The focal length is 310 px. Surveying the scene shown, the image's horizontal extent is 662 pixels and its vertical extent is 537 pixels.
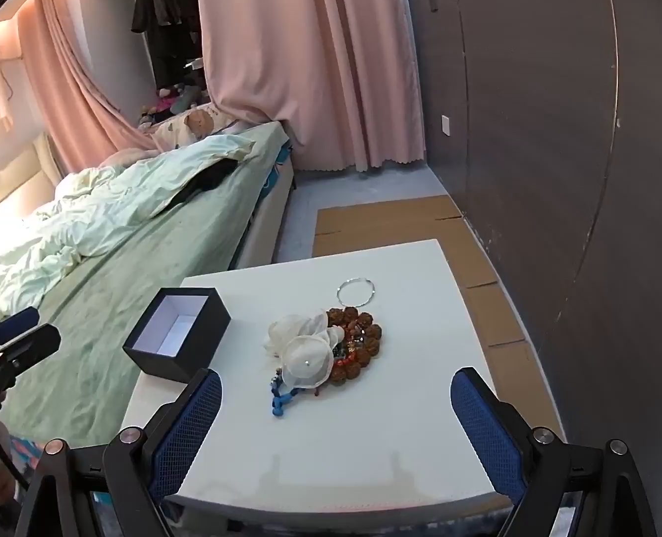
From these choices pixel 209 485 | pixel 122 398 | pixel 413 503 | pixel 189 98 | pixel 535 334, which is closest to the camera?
pixel 413 503

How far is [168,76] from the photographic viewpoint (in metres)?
1.71

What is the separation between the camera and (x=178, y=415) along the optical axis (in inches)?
2.95

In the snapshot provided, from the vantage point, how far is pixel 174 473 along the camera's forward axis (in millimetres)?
63

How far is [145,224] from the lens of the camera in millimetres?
765

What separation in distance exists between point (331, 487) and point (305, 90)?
169.0cm

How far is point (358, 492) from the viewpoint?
0.673 ft

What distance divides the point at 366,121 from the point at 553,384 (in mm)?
1507

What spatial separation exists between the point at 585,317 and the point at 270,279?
63.2 centimetres

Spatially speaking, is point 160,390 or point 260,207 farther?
point 260,207

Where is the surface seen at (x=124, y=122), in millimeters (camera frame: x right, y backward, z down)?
(-1353, -1506, -989)

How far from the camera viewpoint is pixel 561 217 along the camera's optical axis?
0.54m

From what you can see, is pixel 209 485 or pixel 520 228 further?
pixel 520 228

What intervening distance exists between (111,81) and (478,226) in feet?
8.33

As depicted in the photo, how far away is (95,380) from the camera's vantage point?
35.2cm

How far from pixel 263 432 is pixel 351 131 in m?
1.61

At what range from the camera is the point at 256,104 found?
4.811 feet

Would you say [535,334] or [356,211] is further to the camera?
[356,211]

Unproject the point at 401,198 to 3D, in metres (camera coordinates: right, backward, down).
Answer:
(0.355, -1.493, -0.356)

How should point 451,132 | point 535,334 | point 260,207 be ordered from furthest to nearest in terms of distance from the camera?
point 451,132, point 260,207, point 535,334

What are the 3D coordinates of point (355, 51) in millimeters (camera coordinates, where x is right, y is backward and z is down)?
(122, -1286, -1125)

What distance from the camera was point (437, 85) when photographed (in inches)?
47.65

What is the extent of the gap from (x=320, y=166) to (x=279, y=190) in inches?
21.54
